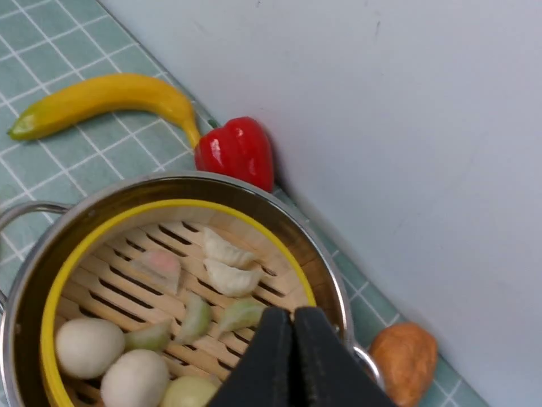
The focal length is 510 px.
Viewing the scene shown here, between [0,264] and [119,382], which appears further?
[0,264]

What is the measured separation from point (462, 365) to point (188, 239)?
321mm

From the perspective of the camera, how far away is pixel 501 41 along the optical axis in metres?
0.323

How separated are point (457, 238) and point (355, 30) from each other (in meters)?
0.199

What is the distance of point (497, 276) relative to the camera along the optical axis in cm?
44.2

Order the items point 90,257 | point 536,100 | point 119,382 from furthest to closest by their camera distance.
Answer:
1. point 90,257
2. point 119,382
3. point 536,100

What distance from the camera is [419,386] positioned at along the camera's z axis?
46.8 cm

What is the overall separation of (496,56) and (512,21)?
26mm

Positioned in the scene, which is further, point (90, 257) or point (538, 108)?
point (90, 257)

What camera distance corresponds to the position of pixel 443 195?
43.7cm

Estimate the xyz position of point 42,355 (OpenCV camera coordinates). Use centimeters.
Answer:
(-16.4, 10.9, 36.9)

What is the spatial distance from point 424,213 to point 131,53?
1.343 ft

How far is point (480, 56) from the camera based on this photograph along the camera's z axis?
33.9 centimetres

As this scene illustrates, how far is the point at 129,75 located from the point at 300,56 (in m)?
0.212

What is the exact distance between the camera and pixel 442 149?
407 millimetres

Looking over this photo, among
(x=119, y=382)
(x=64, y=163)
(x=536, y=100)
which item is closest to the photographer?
(x=536, y=100)

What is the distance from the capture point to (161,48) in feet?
2.073

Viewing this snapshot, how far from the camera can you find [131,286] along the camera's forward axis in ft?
1.445

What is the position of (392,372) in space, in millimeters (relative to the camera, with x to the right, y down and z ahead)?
(112, 156, 470)

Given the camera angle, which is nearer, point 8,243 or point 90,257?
point 90,257

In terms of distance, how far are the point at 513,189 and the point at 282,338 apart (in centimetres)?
33.3

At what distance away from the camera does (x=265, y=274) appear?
1.628 feet

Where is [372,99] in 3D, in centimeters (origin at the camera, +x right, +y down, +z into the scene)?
(8.5, -8.7, 43.0)
